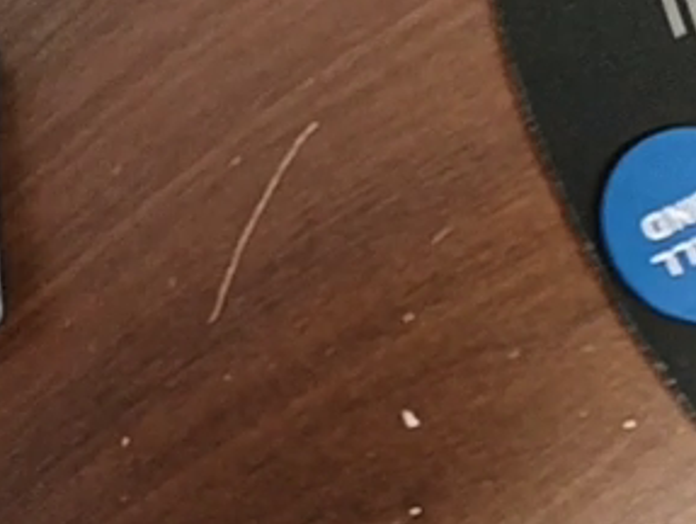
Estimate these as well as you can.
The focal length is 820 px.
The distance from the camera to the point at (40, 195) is 21.3 centimetres.
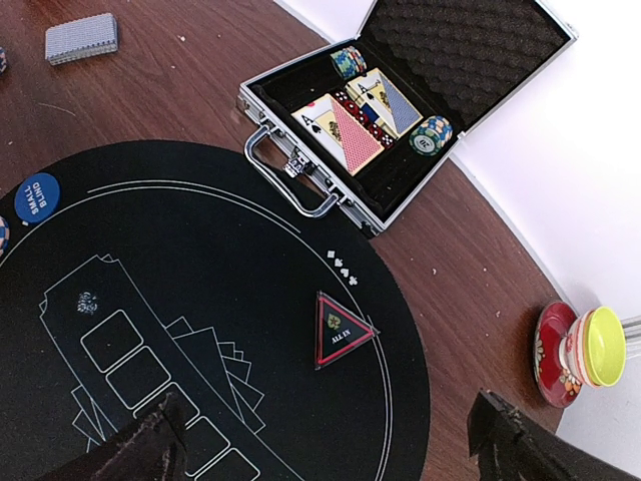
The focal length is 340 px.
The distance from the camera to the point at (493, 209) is 44.2 centimetres.
